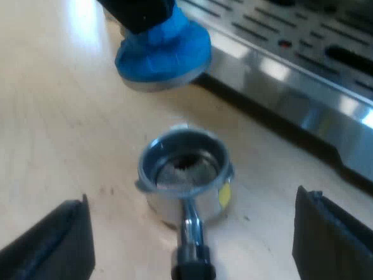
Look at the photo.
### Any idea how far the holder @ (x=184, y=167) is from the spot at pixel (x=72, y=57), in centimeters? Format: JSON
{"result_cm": 19.3}

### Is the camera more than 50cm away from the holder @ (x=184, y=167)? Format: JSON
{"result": false}

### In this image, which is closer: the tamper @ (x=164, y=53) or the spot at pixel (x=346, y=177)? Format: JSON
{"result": "tamper @ (x=164, y=53)"}

